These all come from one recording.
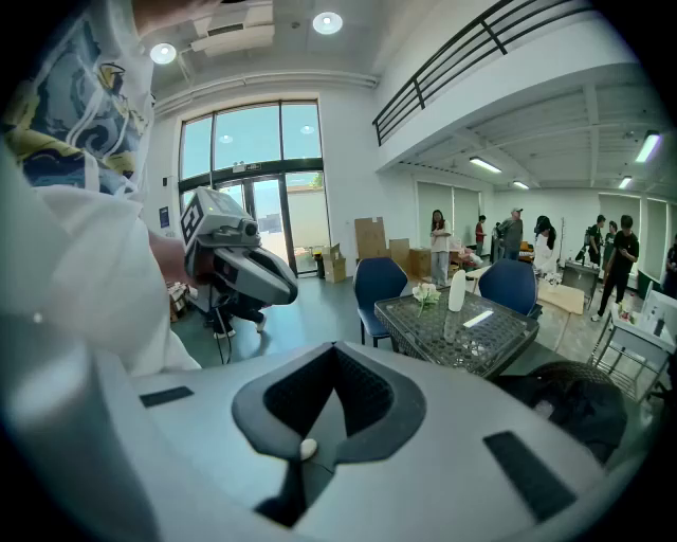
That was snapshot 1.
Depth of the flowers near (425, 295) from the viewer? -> 2.6 feet
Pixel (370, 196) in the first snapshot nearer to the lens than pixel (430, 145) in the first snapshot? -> no
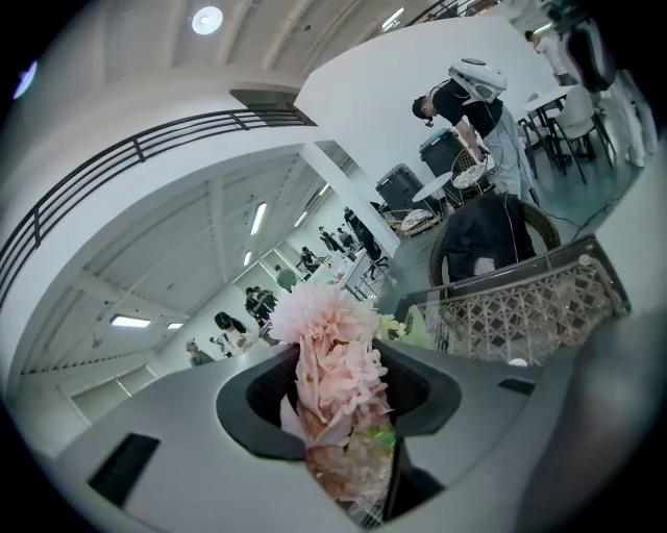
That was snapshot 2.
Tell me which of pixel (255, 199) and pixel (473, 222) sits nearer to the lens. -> pixel (473, 222)
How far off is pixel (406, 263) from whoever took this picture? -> 6.8 feet
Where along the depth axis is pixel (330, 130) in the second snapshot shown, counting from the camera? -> 8.4 feet
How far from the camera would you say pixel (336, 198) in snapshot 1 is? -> 11.5 feet
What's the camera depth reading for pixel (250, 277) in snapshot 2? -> 16.0 feet
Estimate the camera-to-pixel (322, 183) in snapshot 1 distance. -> 11.8 feet
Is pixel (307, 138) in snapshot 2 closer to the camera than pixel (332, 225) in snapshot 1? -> yes
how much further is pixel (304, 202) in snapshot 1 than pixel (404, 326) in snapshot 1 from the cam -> 9.7 feet
